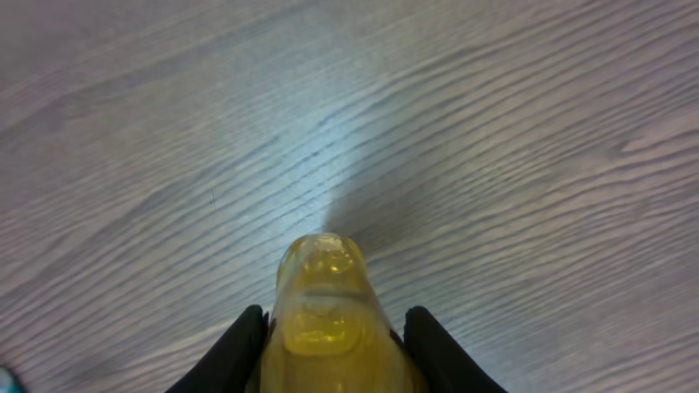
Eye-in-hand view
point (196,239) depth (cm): 29
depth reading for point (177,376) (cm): 29
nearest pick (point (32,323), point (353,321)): point (353,321)
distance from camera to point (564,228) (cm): 28
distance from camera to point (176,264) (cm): 29
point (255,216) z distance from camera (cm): 28
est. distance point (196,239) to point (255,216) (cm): 5
